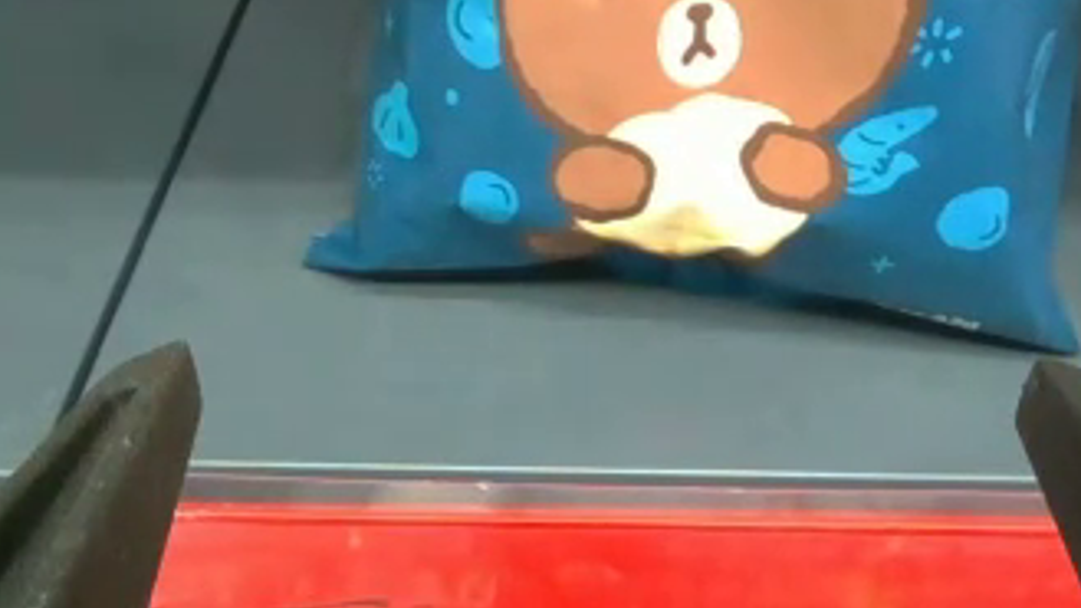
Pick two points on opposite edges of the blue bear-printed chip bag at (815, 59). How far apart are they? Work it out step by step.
Real size ≈ 15.9 cm
Endpoints: (385, 13), (1067, 86)
Apparent size = √((1067 - 385)² + (86 - 13)²) = 686 px
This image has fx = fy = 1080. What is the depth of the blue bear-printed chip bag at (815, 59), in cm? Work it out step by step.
Depth = focal length · real size / apparent size = 1080 · 15.9 / 686 = 25.0 cm
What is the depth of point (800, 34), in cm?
23.2
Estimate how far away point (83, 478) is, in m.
0.098
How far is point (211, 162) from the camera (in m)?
0.355
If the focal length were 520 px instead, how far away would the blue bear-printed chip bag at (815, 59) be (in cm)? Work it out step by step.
Depth = focal length · real size / apparent size = 520 · 15.9 / 686 = 12.1 cm
